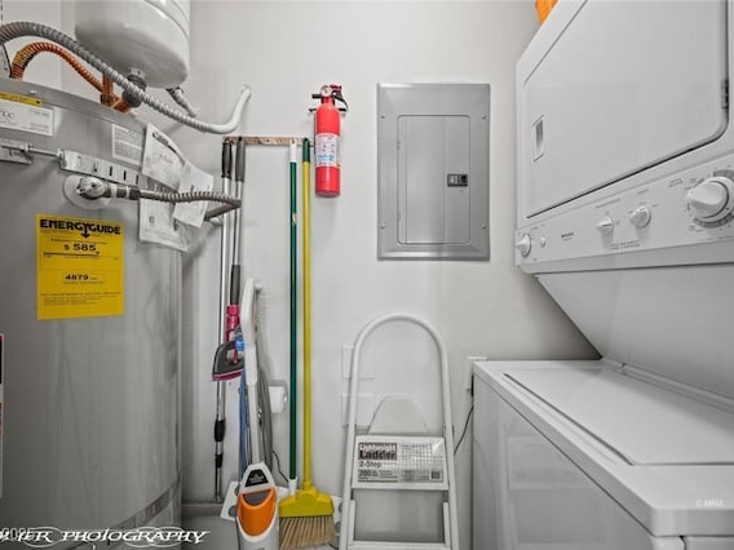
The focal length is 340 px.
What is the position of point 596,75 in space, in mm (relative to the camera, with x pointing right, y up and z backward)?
(498, 432, -728)

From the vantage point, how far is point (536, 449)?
682 mm

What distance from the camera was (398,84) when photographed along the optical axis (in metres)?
1.27

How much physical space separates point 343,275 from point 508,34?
109 centimetres

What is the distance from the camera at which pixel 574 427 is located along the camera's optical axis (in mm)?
604

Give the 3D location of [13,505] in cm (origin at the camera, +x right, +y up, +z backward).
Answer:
(-68, -44, -68)

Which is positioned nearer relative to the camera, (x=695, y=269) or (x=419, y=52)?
(x=695, y=269)

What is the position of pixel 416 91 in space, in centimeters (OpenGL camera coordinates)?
(19, 68, -126)

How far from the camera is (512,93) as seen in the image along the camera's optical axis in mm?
1266

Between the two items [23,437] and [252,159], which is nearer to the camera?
[23,437]

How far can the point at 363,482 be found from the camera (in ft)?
3.72

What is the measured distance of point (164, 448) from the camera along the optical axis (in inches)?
36.6

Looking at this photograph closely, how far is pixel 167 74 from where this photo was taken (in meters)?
0.89

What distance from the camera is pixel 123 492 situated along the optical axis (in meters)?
0.80

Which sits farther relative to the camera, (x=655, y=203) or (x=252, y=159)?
(x=252, y=159)

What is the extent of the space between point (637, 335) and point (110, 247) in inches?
49.2

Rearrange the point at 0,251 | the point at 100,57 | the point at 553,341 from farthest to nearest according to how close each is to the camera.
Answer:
the point at 553,341, the point at 100,57, the point at 0,251

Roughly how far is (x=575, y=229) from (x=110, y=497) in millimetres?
1222

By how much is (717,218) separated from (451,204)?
85cm

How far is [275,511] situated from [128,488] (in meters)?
0.38

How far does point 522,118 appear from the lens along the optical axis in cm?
110

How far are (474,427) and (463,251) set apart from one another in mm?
637

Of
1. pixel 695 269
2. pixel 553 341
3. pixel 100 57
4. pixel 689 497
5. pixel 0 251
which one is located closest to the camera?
pixel 689 497
